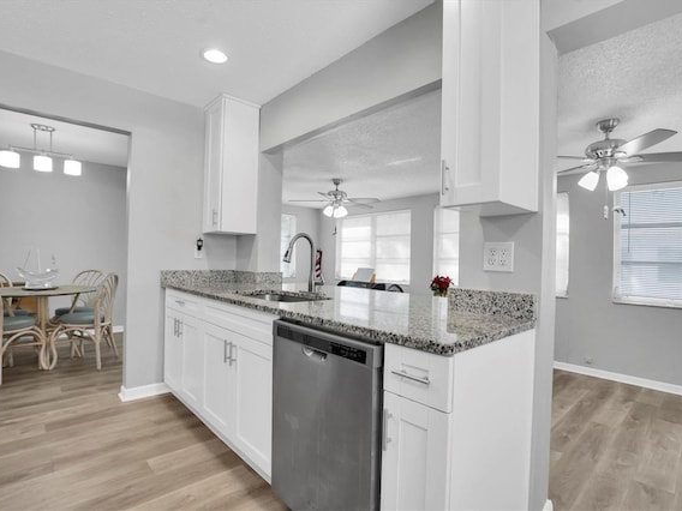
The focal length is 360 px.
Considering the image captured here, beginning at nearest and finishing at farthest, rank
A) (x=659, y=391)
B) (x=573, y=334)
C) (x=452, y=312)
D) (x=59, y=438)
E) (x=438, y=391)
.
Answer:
1. (x=438, y=391)
2. (x=452, y=312)
3. (x=59, y=438)
4. (x=659, y=391)
5. (x=573, y=334)

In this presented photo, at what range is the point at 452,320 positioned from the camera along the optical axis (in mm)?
1425

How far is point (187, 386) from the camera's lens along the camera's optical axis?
2533mm

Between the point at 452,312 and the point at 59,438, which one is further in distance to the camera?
the point at 59,438

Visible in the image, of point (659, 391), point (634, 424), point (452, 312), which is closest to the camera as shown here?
point (452, 312)

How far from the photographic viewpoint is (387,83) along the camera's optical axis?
2019mm

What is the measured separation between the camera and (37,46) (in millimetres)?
2288

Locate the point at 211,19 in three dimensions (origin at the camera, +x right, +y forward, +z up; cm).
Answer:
(-72, 199, 131)

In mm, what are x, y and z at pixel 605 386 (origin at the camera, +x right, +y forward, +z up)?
(2775, 3802, -1379)

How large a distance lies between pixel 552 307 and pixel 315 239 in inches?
307

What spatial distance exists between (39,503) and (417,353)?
1.92 meters

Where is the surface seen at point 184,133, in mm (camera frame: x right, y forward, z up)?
(-1369, 3134, 1064)

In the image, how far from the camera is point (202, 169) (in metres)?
3.22

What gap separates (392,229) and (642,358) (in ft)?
15.3

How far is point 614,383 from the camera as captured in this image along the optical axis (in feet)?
13.0

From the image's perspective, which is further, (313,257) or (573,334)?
(573,334)

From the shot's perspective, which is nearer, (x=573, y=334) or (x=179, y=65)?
(x=179, y=65)

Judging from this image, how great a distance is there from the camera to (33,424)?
7.92ft

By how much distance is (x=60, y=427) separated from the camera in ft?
7.78

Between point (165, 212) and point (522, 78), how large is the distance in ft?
9.02

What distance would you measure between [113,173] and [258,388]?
4.96 m

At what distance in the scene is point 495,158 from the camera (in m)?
1.26

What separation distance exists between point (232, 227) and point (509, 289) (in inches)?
86.4
